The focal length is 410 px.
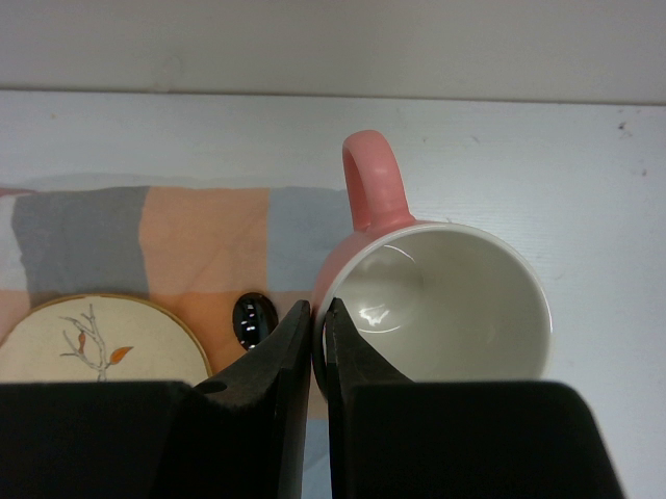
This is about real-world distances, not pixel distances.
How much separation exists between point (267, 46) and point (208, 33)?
42mm

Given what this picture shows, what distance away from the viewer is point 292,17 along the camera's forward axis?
27.0cm

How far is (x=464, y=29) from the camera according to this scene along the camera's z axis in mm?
277

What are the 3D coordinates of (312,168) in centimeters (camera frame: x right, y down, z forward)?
(-2.0, -7.5, 37.2)

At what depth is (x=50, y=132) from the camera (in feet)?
1.252

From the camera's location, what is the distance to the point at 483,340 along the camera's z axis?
17.6 cm

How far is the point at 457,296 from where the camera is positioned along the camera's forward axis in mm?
189

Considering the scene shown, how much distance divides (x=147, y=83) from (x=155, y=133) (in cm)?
4.3

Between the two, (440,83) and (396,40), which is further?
(440,83)

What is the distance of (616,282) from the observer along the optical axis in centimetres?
35.6

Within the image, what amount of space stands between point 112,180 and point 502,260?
1.146ft

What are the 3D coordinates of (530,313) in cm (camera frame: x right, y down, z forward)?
(7.7, 2.4, 16.1)

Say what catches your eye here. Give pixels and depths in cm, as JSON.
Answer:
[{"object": "pink mug", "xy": [447, 301], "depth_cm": 19.4}]

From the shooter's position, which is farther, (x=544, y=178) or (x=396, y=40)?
(x=544, y=178)

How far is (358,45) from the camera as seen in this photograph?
29.8 centimetres

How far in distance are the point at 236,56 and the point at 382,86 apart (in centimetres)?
12.4

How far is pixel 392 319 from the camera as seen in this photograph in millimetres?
207

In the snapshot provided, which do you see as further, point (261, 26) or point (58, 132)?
point (58, 132)
